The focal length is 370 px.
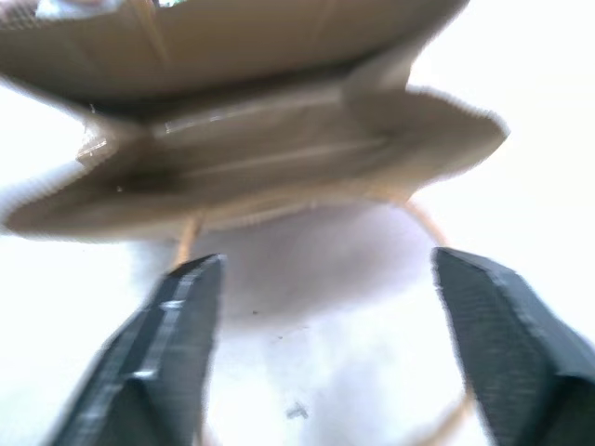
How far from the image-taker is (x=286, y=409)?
134 mm

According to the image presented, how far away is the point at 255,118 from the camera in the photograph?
0.601 ft

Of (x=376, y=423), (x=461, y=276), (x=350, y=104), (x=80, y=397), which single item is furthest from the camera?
(x=350, y=104)

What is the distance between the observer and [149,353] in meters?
0.061

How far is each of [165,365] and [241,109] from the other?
145 mm

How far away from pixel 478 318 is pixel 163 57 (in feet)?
0.440

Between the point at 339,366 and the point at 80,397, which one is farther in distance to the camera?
the point at 339,366

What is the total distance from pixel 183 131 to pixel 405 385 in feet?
0.495

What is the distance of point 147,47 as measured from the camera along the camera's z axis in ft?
0.423

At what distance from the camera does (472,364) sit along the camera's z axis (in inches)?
3.12

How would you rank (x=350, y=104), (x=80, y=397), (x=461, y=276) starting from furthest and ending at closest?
(x=350, y=104) → (x=461, y=276) → (x=80, y=397)

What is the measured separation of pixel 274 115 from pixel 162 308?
0.135 meters

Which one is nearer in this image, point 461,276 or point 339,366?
point 461,276

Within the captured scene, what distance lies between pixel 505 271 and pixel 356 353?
8.5 cm

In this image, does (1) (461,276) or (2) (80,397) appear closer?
(2) (80,397)

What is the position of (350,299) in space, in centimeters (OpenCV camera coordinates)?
(2.5, 3.4, 16.4)

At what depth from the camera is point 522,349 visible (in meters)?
0.063

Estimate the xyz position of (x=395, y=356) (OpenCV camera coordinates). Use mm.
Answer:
(41, 53, 145)

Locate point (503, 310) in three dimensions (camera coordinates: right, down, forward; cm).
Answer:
(4.0, 1.7, 6.9)

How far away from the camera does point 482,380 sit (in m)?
0.075

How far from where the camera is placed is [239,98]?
0.180m

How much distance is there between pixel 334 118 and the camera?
7.17 inches
